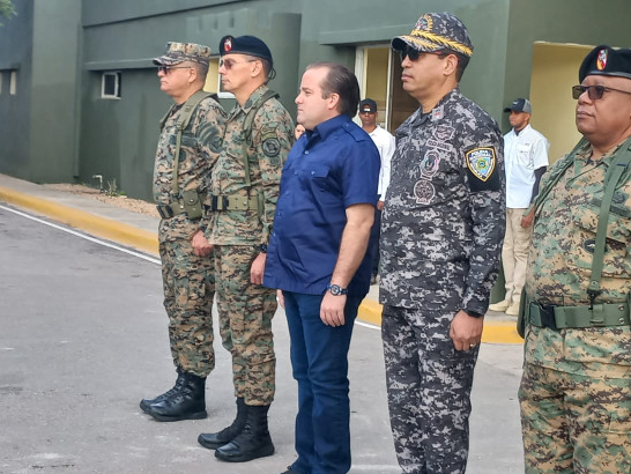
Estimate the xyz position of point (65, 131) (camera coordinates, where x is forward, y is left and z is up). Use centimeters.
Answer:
(2272, 531, 225)

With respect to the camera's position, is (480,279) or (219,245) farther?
(219,245)

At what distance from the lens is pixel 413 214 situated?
12.9 ft

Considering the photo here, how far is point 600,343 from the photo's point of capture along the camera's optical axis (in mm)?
3221

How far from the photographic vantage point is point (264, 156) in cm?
510

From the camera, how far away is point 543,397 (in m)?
3.37

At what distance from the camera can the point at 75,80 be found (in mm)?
22765

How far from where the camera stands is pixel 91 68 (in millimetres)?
21670

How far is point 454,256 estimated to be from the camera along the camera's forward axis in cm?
388

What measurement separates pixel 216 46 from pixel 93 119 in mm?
7240

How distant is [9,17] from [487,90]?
17252 mm

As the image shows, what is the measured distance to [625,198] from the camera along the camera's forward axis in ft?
10.4

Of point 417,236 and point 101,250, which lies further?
point 101,250

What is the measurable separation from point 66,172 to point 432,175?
19.9 meters

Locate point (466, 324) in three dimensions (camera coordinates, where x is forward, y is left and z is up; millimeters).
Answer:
(3760, -532, -308)

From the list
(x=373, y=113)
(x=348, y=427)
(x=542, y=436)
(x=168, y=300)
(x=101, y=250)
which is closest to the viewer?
(x=542, y=436)

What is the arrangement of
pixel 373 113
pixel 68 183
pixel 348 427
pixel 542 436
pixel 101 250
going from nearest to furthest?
pixel 542 436
pixel 348 427
pixel 373 113
pixel 101 250
pixel 68 183

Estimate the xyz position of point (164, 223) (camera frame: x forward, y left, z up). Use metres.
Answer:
(5.82, 0.82, 0.07)

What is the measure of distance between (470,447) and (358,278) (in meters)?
1.58

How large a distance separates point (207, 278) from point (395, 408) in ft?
6.28

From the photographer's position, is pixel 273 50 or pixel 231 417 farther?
pixel 273 50

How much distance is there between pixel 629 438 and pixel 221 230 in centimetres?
252

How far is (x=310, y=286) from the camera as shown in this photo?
450 cm
